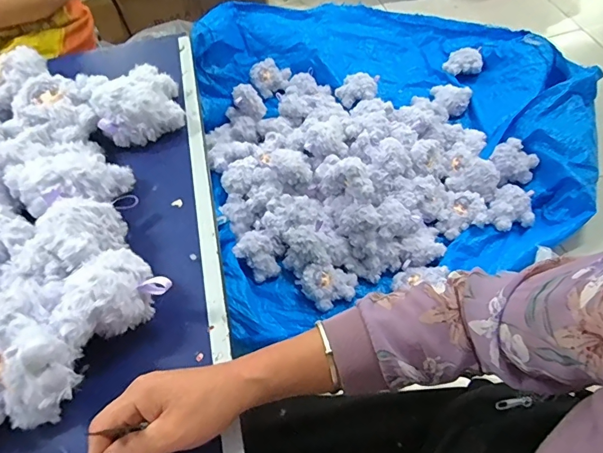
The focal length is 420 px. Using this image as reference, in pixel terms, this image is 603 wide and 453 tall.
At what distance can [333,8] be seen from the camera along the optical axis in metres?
1.43

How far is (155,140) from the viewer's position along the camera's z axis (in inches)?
23.42

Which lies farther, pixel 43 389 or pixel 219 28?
pixel 219 28

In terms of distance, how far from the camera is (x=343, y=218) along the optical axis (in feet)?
3.40

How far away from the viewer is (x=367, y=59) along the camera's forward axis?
4.650ft

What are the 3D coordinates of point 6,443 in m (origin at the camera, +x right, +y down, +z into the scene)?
(-0.272, 0.201, 0.403)

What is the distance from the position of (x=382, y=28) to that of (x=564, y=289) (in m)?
1.38

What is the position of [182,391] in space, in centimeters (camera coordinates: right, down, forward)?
(-9.5, 13.2, 34.2)

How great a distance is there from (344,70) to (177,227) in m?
1.05

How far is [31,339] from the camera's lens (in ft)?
1.16

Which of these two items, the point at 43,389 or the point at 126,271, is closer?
the point at 43,389

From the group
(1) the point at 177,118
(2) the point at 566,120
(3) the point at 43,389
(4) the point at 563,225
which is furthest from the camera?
(2) the point at 566,120

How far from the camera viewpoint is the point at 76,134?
563 millimetres

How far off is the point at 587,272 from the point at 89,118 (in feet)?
1.91

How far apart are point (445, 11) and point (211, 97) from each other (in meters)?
1.03

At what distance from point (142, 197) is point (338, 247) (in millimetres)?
572

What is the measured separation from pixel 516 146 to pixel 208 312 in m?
0.99

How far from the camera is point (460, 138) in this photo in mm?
1179

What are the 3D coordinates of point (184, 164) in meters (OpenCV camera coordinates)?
(-0.155, -0.083, 0.572)

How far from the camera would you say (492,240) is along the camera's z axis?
3.373ft

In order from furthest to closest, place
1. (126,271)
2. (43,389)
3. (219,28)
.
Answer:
(219,28), (126,271), (43,389)

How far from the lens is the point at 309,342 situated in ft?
1.25

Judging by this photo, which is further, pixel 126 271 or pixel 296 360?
pixel 126 271
